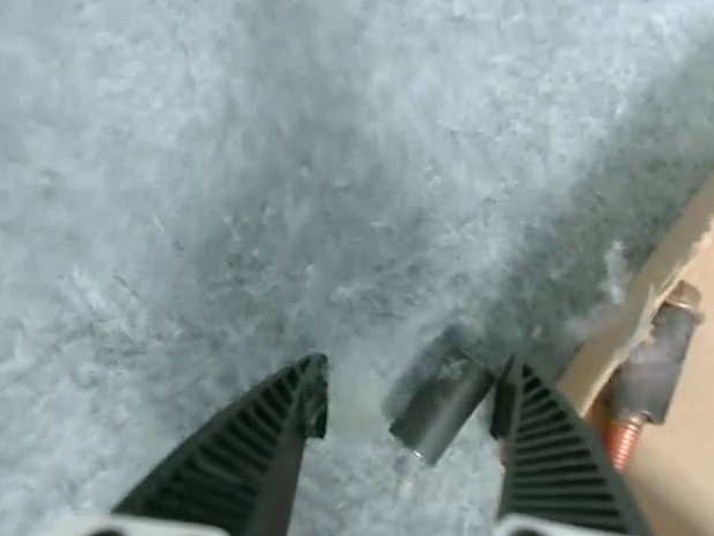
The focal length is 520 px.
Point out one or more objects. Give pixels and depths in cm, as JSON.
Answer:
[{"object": "short dark metal tube sleeve", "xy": [443, 406], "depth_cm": 16.1}]

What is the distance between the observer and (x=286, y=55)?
0.207 meters

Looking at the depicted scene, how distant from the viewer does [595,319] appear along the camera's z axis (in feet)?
0.577

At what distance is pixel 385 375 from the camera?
0.569ft

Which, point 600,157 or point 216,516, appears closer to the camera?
point 216,516

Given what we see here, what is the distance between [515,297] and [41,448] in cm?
16.6

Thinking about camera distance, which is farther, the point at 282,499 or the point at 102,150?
the point at 102,150

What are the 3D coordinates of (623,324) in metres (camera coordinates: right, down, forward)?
(0.075, 0.016, 0.147)

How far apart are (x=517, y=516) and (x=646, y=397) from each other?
0.310 ft

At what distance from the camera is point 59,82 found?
0.209m

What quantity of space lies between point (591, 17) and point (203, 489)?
0.705 feet

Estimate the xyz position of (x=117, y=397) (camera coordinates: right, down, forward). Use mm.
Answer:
(-80, 43, 176)

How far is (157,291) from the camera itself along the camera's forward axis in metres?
0.184

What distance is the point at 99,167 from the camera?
19.8 centimetres

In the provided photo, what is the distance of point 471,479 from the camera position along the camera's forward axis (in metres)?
0.165

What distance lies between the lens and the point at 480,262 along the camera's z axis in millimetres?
182

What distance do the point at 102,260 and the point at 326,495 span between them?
0.112 m

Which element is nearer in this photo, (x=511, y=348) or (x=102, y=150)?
(x=511, y=348)
